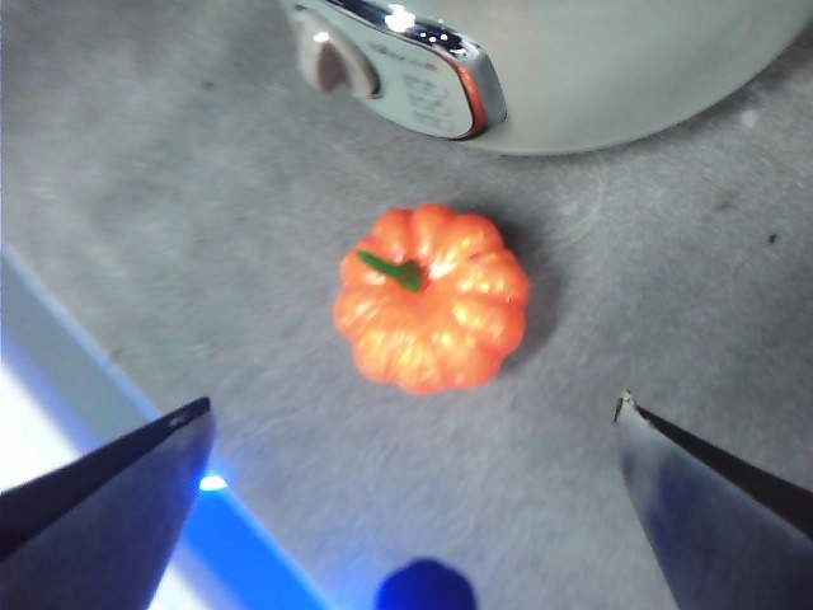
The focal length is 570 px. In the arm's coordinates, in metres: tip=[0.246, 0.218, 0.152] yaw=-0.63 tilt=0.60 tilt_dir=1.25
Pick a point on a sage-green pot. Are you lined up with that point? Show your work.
Sage-green pot: pixel (635, 65)
Spot straight below the gripper: (474, 416)
Offset right in the picture ≈ 0.063 m
Offset up in the picture ≈ 0.113 m
Picture right, in the arm's axes = (cos(yaw), sin(yaw)) = (cos(-0.63), sin(-0.63)) = (0.808, -0.589)
Picture up, in the arm's axes = (-sin(yaw), cos(yaw)) = (0.589, 0.808)
Move = offset right · picture right + offset up · picture up = 0.063 · (0.808, -0.589) + 0.113 · (0.589, 0.808) = (0.117, 0.054) m
Target = tip + move = (0.246, 0.218) + (0.117, 0.054) = (0.363, 0.272) m
Length of the move = √(0.117² + 0.054²) = 0.129 m
Lined up (within 0.02 m)? 0.129 ≥ 0.02, so no
